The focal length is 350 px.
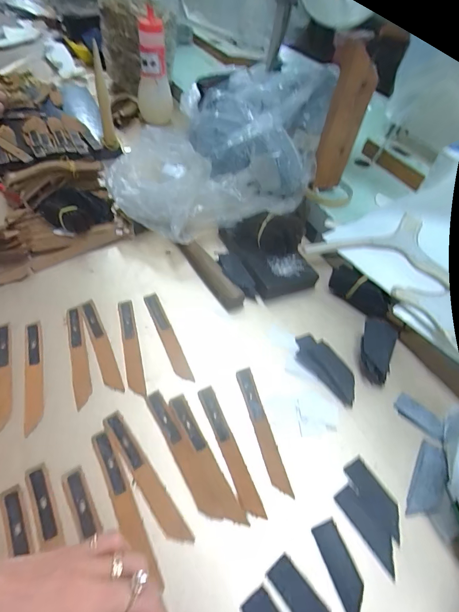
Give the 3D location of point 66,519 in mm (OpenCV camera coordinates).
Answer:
(-128, 168, 270)

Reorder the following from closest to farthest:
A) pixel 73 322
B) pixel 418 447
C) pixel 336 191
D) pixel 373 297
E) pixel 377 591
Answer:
pixel 377 591 < pixel 418 447 < pixel 73 322 < pixel 373 297 < pixel 336 191

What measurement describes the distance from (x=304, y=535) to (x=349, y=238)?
14.39 inches

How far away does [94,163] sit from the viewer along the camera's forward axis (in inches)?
20.88

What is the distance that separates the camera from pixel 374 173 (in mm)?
601

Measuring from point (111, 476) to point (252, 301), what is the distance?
0.243 metres

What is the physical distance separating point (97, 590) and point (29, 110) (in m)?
0.772

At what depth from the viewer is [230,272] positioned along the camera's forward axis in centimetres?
43.8

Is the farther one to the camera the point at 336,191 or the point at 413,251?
the point at 336,191

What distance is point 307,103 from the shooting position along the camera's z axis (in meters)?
0.536

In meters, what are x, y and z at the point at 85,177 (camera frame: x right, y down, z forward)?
(-0.219, -0.195, 0.525)

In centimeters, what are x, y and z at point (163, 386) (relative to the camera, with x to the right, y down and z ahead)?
(-6.7, 8.1, 35.0)

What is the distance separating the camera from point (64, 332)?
38.5 centimetres

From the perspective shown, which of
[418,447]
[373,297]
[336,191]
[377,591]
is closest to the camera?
[377,591]

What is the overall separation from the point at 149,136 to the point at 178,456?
0.478 meters

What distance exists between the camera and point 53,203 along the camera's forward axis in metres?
0.479

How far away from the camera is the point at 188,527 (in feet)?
0.898

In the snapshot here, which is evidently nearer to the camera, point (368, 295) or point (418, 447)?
point (418, 447)

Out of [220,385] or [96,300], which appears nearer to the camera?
[220,385]

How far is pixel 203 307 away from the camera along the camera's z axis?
417mm

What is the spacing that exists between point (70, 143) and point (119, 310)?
1.213 feet

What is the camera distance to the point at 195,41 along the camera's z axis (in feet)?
3.040

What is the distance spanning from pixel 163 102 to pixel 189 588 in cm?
79.5
